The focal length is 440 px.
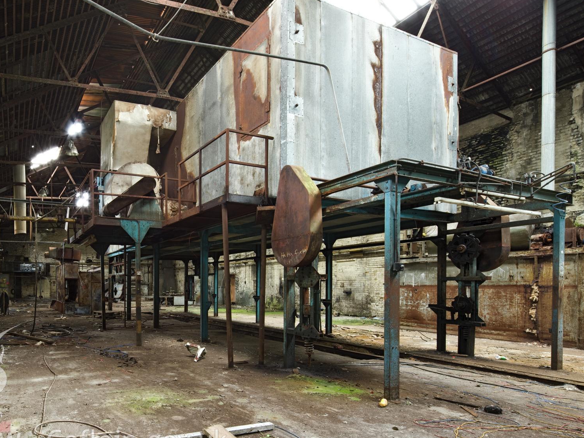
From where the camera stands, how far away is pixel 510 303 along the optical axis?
1122 centimetres

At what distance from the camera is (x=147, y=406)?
523cm

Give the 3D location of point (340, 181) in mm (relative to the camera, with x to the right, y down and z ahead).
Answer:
(696, -544, 6463)

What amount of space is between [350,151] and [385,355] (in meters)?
3.86

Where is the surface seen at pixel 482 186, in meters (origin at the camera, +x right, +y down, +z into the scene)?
(2.83, -0.49, 6.64)

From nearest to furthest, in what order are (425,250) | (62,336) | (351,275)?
(62,336), (425,250), (351,275)

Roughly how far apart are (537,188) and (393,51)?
3731mm

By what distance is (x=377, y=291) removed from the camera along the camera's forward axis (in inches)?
699

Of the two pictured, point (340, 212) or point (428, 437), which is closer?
point (428, 437)

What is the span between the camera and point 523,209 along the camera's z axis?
307 inches

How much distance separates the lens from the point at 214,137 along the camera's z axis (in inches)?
340

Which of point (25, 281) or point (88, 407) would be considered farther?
point (25, 281)

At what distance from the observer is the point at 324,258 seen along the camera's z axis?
1993 cm

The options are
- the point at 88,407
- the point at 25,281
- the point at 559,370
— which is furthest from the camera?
the point at 25,281

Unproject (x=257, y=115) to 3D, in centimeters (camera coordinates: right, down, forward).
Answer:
(-64, -192, 820)

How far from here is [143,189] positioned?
10.6 metres

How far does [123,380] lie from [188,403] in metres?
1.71

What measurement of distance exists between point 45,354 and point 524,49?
50.1ft

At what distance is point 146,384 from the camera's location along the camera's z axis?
635 centimetres

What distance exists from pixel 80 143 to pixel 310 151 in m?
18.0

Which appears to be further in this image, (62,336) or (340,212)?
(62,336)

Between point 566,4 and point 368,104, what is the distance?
8263 mm

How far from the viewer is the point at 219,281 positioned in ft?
80.9
